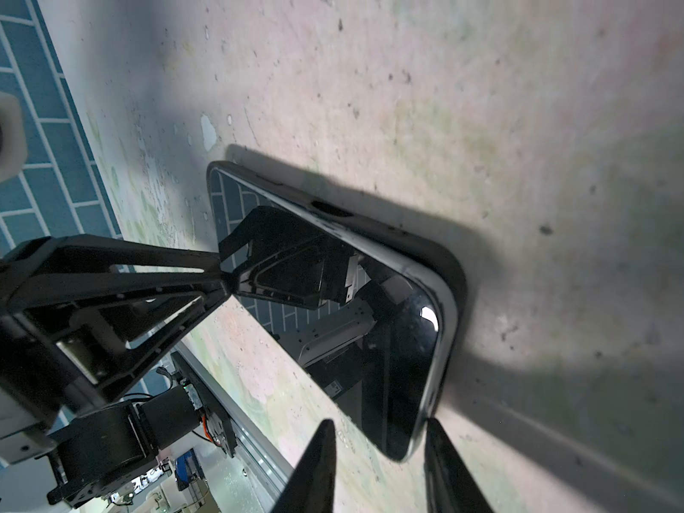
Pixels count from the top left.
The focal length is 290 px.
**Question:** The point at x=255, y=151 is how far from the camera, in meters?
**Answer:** Roughly 0.147 m.

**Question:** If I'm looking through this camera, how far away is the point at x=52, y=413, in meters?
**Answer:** About 0.133 m.

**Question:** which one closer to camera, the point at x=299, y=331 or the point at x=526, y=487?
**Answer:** It's the point at x=526, y=487.

